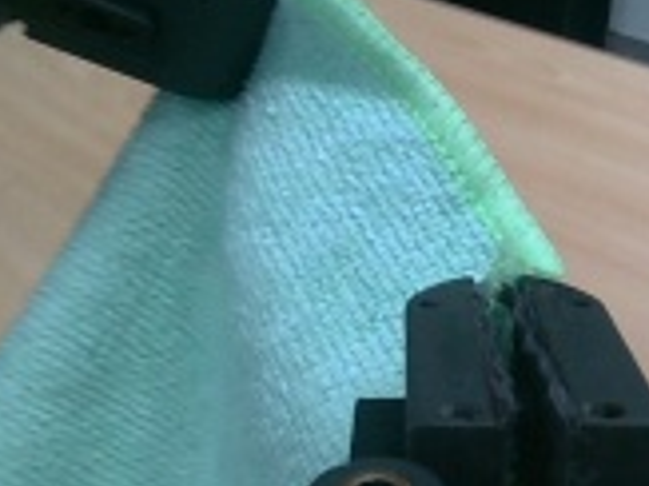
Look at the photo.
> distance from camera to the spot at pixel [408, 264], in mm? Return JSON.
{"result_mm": 111}
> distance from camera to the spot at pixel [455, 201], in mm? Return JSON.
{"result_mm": 115}
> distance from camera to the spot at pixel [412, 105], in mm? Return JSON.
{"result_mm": 131}
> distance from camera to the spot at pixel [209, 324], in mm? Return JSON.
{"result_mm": 140}
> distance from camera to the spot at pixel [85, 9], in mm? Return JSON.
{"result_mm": 151}
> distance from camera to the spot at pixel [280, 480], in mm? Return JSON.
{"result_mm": 106}
